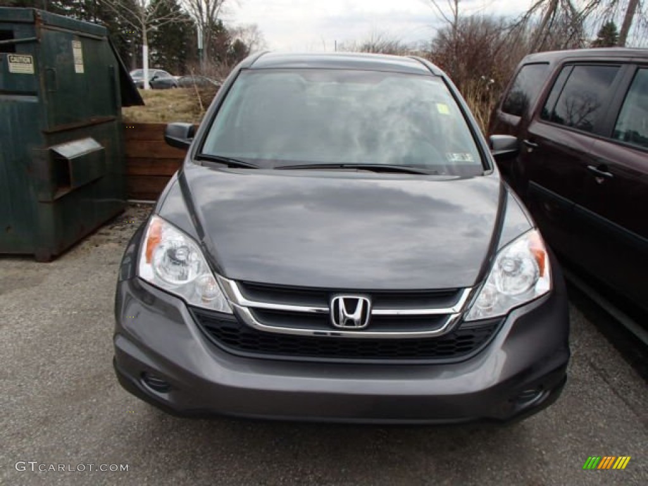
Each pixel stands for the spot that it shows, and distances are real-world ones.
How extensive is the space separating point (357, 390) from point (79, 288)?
9.67 ft

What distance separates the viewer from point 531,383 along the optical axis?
187 centimetres

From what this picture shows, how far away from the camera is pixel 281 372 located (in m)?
1.79

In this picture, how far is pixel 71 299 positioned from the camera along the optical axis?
148 inches

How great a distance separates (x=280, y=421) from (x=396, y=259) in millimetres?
698

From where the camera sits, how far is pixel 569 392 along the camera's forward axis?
283 centimetres

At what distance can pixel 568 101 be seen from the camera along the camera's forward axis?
413 centimetres

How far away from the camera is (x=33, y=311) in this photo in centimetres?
356

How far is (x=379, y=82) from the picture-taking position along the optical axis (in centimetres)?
306

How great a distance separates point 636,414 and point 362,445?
4.80 ft

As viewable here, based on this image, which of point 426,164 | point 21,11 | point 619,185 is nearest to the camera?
point 426,164

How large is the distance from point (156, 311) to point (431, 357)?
3.28 ft

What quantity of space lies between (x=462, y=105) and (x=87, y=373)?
102 inches

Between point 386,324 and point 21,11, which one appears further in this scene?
point 21,11

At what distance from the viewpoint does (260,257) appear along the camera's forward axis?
188 centimetres

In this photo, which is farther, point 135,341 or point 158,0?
point 158,0

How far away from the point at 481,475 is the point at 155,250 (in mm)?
1617

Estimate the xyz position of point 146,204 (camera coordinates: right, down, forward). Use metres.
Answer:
(-2.13, -0.46, 6.29)

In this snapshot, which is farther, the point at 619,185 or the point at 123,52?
the point at 123,52

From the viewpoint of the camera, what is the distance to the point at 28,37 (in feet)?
13.1

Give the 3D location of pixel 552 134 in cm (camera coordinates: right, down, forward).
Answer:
(181, -86, 415)

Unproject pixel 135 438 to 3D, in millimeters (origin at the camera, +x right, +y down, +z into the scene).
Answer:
(-842, 873, 2338)

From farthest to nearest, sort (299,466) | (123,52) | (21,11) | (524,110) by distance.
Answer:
(123,52) > (524,110) > (21,11) > (299,466)
